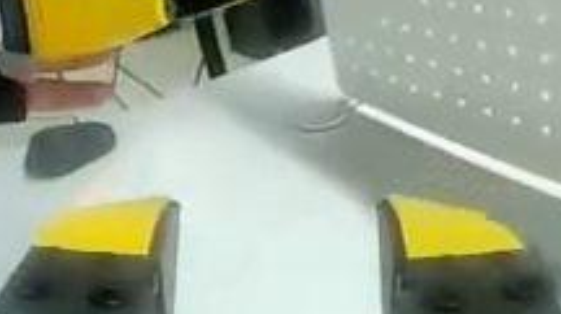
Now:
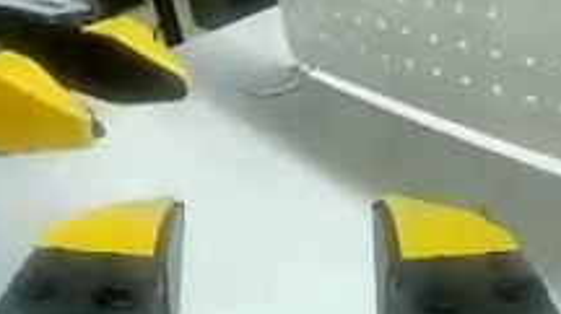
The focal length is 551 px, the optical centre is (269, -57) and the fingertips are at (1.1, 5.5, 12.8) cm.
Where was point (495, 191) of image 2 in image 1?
[535, 226]
